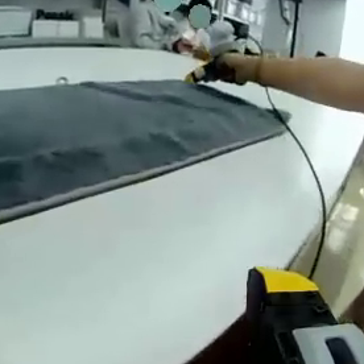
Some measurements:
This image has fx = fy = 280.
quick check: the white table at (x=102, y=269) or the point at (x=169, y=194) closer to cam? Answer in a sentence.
It looks like the white table at (x=102, y=269) is nearer.
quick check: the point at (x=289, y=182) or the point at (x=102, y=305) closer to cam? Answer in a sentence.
It looks like the point at (x=102, y=305) is nearer.
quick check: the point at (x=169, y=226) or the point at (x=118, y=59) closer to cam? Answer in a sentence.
It looks like the point at (x=169, y=226) is nearer.
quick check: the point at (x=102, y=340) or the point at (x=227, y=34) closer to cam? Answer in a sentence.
It looks like the point at (x=102, y=340) is nearer.
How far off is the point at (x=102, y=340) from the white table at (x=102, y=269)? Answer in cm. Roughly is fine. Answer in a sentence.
It comes to 5 centimetres.
